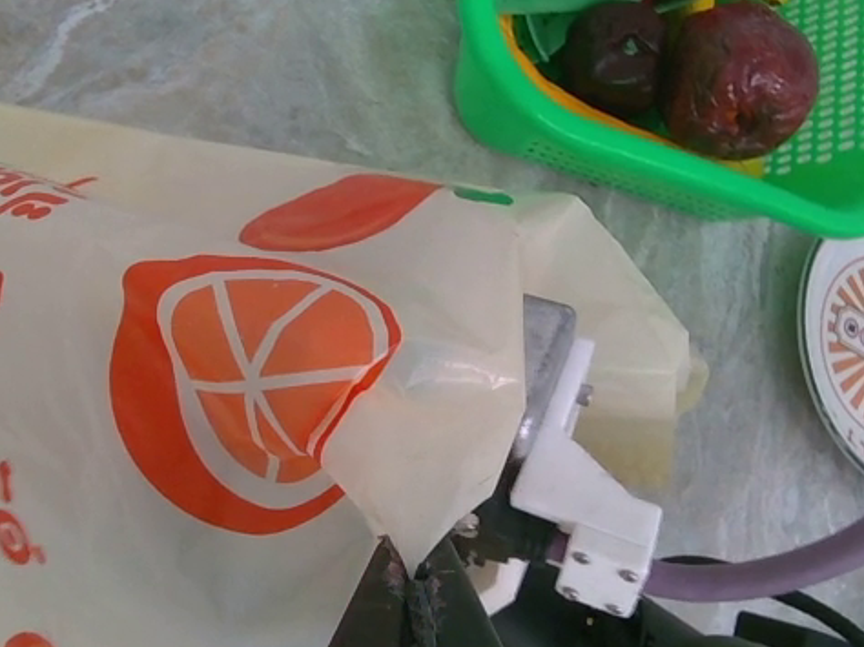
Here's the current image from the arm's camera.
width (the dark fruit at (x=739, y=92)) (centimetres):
7
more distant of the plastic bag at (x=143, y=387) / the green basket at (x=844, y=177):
green basket
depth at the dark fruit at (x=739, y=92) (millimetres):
341
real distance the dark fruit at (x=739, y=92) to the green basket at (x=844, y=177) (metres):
0.10
